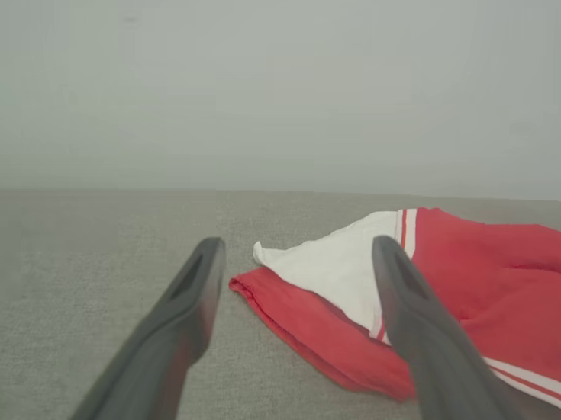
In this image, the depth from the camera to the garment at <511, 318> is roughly 0.22 meters.
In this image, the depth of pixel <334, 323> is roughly 0.25 meters.
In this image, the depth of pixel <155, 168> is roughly 0.59 meters.
